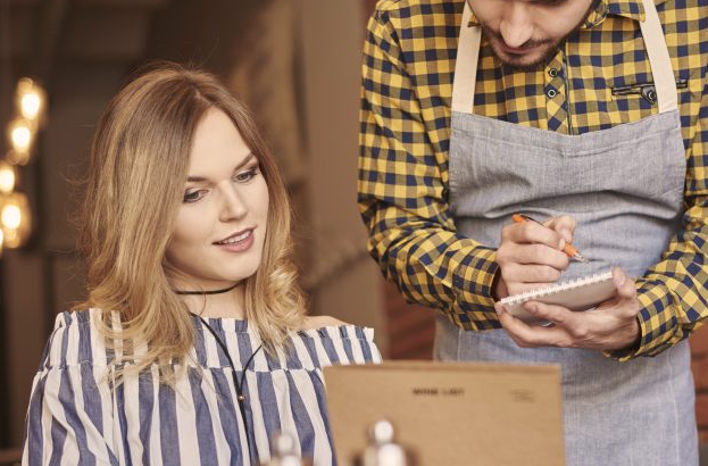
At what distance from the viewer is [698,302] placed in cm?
179

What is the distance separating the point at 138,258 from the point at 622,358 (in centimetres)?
69

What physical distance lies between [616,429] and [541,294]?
1.39 ft

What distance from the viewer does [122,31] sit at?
8.41 m

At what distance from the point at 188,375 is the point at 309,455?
0.65ft

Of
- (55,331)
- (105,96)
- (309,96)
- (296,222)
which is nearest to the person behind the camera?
(55,331)

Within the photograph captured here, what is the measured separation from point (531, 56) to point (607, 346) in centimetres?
42

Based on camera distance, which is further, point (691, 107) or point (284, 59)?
point (284, 59)

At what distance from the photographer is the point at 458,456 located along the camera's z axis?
1217 millimetres

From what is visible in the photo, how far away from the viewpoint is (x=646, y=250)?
1936 mm

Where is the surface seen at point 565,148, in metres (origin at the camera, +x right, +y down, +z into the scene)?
(0.32, -0.13, 1.91)

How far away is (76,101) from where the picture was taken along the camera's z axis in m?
9.39

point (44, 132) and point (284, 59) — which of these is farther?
point (44, 132)

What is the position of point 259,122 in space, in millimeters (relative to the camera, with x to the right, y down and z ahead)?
(-153, -180, 2074)

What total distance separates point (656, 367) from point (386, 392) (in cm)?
85

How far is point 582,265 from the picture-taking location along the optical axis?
1.92 meters

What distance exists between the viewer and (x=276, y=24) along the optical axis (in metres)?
6.43

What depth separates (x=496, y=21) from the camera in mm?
1804

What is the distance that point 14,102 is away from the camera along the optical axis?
8948 millimetres

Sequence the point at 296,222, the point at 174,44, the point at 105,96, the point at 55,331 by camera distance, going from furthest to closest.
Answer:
1. the point at 105,96
2. the point at 174,44
3. the point at 296,222
4. the point at 55,331

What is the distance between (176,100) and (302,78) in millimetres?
4223

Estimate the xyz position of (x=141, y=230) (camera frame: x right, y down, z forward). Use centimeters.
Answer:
(-30, 0, 177)

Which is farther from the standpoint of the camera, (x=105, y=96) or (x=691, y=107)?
(x=105, y=96)
